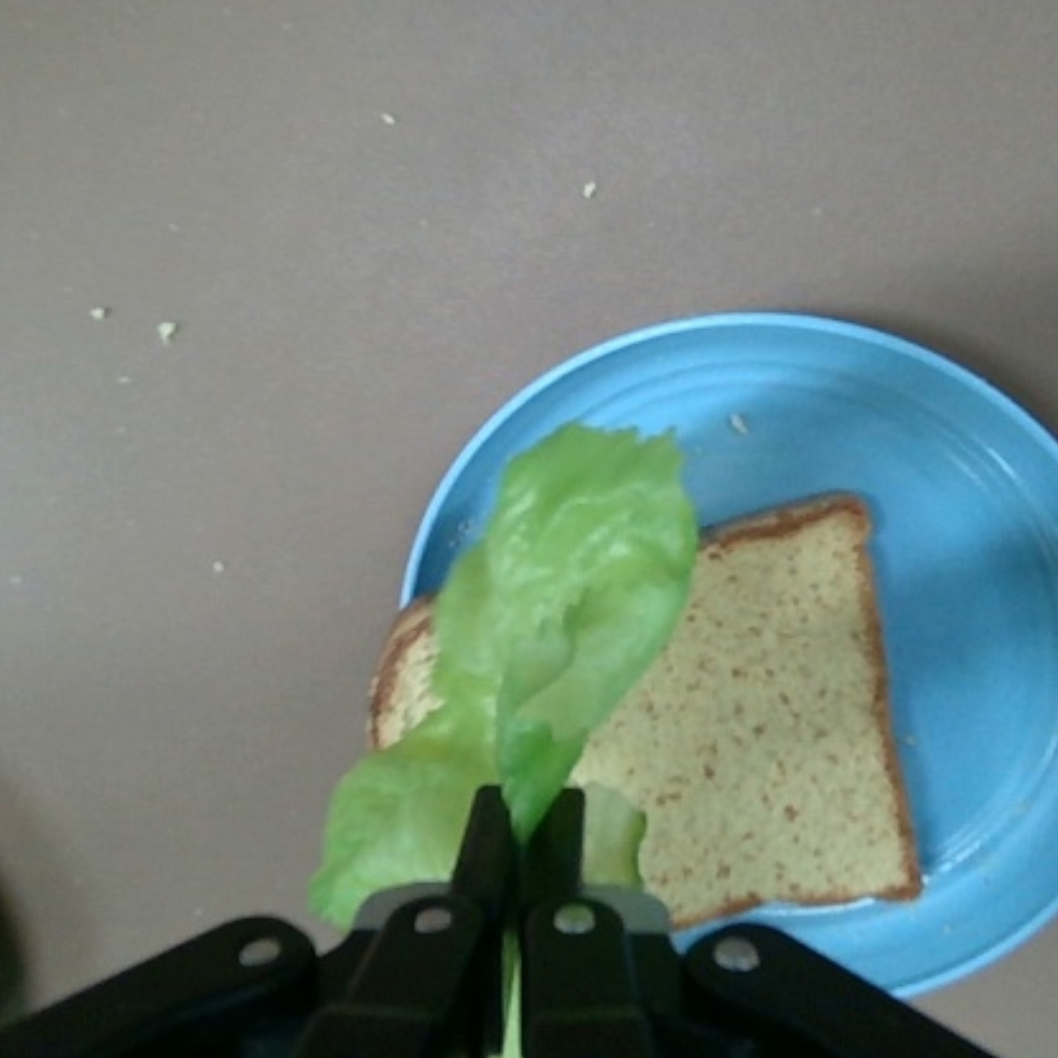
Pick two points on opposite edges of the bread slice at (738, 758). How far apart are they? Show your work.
True size ≈ 10.4 cm
Edges: (705, 532), (760, 902)
Size in pixels = √((760 − 705)² + (902 − 532)²) = 374 px
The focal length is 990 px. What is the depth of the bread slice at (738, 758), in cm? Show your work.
Distance from the camera = focal length × true size ÷ size in pixels = 990 × 10.4 ÷ 374 = 27.5 cm
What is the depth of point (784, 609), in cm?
26.1
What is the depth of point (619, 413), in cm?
27.3
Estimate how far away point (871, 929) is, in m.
0.281
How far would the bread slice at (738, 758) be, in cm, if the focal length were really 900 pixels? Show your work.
Distance from the camera = focal length × true size ÷ size in pixels = 900 × 10.4 ÷ 374 = 25.0 cm
